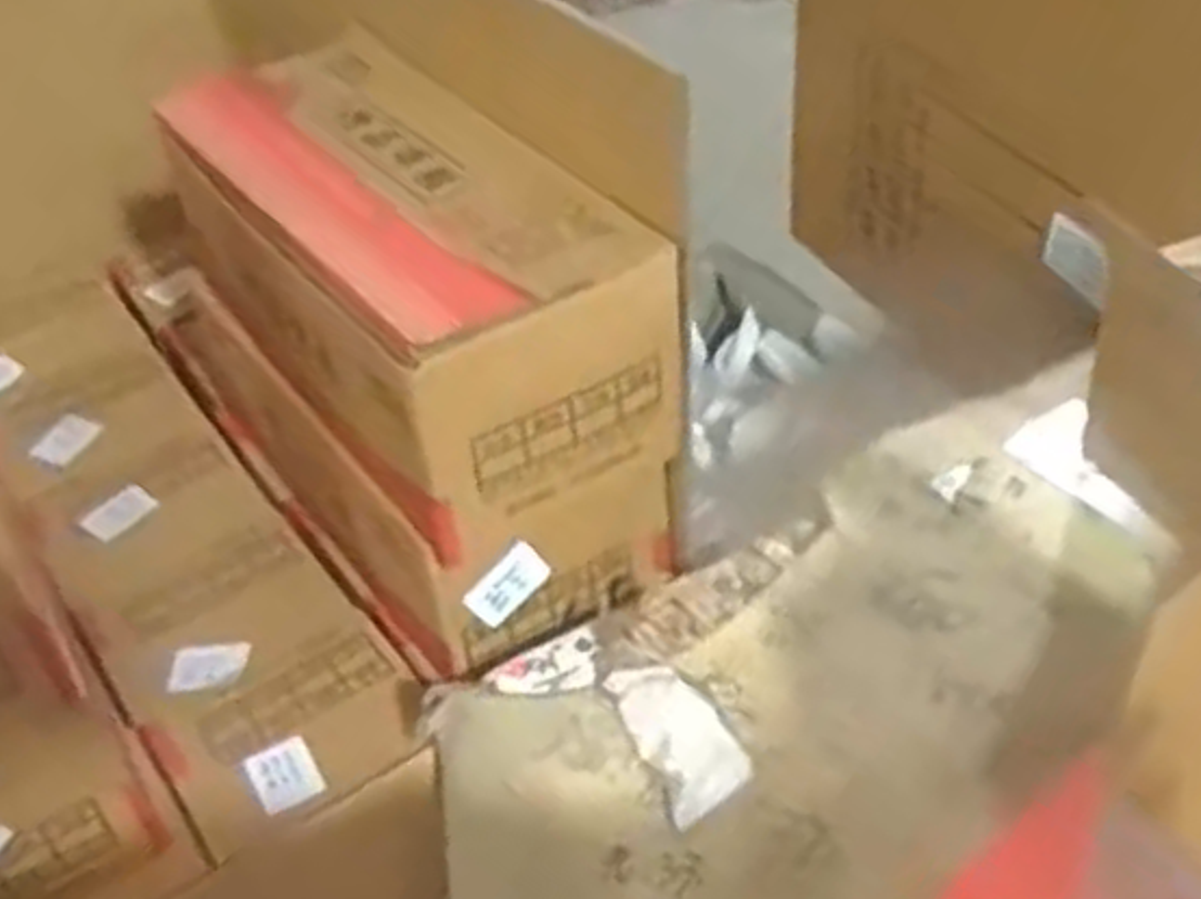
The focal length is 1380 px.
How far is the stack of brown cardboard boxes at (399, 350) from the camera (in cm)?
69.9
